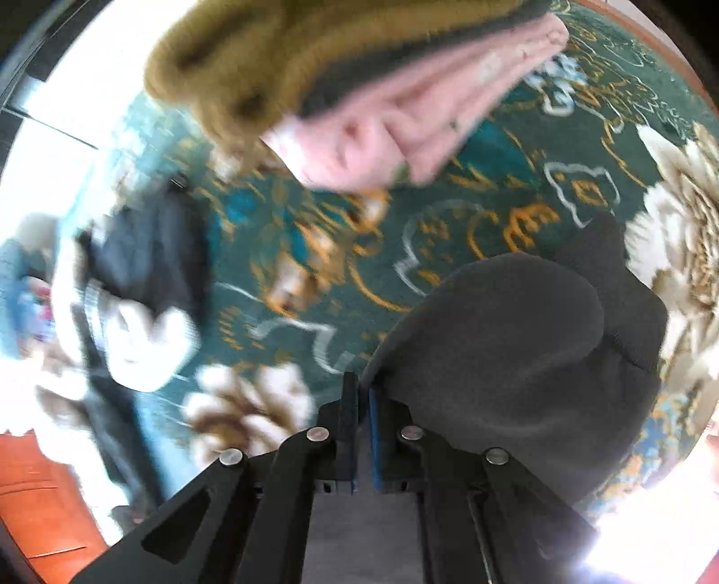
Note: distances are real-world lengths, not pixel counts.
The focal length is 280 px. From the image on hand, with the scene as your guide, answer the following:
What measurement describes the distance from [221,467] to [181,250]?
237 mm

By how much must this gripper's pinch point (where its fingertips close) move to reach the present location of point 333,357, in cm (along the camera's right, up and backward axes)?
(-1.8, 0.4, -5.3)

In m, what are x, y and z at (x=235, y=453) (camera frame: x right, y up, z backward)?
(-0.036, -0.043, -0.068)

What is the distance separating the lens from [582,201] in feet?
0.43

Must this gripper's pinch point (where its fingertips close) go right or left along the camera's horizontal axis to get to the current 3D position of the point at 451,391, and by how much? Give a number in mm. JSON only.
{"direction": "right", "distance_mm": 47}

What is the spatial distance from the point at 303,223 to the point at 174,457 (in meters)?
0.31

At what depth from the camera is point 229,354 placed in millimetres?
215

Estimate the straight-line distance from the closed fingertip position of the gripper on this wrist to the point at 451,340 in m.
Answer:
0.05

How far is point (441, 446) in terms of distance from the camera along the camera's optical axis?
2.78 inches

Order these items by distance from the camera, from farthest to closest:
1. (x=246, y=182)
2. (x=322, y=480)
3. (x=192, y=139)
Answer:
1. (x=192, y=139)
2. (x=246, y=182)
3. (x=322, y=480)

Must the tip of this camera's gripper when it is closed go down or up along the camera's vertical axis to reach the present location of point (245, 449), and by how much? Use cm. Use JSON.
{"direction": "down", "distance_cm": 8.6}

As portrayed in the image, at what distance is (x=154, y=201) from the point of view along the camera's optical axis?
23.0 centimetres

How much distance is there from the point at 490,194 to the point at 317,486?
181mm

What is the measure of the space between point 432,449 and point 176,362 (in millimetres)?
236

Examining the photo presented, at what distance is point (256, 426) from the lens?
200 millimetres

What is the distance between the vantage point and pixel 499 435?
127mm

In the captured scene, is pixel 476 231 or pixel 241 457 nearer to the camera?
pixel 241 457

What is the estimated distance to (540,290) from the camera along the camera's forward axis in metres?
0.12

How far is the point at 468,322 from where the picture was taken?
0.13 metres

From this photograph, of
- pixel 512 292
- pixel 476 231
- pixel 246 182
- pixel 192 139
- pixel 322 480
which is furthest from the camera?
pixel 192 139

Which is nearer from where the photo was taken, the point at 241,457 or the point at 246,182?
the point at 241,457

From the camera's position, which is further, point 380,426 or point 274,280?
point 274,280

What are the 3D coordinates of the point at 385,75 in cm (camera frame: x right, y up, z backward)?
(1.6, 13.7, -11.8)

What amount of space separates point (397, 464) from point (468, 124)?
0.683 feet

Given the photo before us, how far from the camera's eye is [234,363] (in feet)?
0.70

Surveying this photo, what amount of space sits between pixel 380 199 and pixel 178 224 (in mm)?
202

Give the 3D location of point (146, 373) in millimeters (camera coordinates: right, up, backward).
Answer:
(-220, -68, -219)
